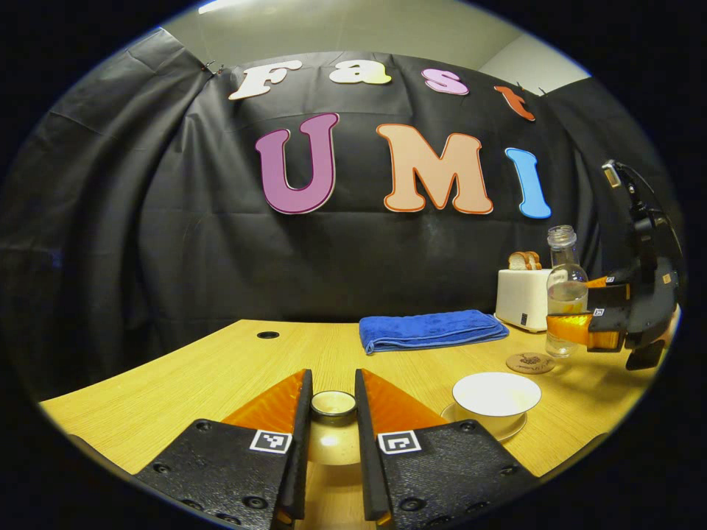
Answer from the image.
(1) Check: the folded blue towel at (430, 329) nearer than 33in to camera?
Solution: Yep.
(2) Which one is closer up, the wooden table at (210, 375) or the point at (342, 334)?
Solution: The wooden table at (210, 375).
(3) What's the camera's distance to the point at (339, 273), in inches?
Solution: Around 25.3in.
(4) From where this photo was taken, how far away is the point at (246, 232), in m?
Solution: Around 0.630m.
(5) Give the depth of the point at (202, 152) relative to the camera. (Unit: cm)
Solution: Around 56.1cm.
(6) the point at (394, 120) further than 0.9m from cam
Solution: Nope.
